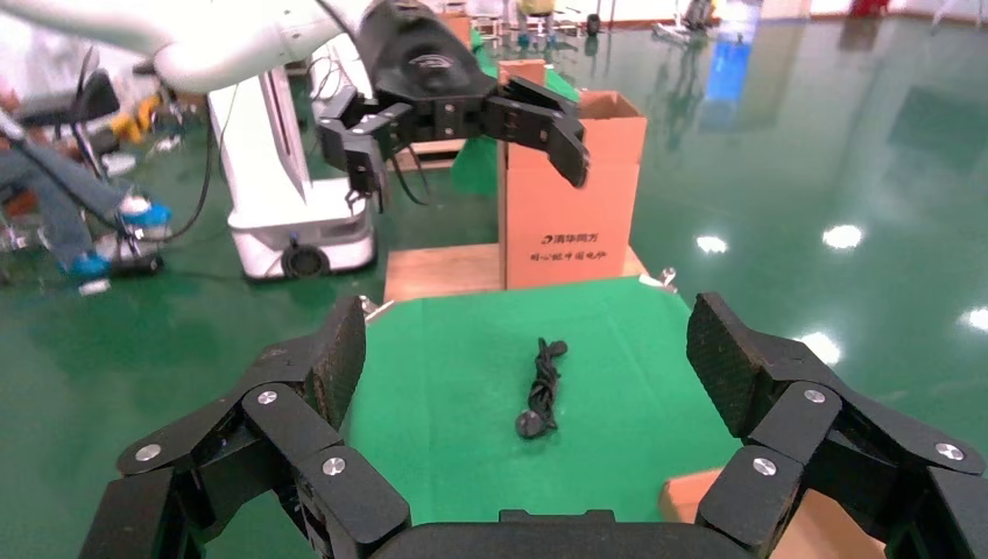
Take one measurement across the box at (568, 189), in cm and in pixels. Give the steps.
Actual span ≈ 39.8 cm
Edge pixels: (501, 189), (635, 189)
Span in pixels = 635 - 501 = 134 px
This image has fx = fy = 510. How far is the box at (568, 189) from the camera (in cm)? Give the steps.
Distance from the camera = focal length × actual span / span in pixels = 510 × 39.8 / 134 = 151.5 cm
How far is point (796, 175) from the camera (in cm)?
266.7
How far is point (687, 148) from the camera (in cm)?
300.1
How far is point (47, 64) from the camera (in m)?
3.135
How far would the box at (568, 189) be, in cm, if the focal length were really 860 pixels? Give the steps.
Distance from the camera = focal length × actual span / span in pixels = 860 × 39.8 / 134 = 255.4 cm
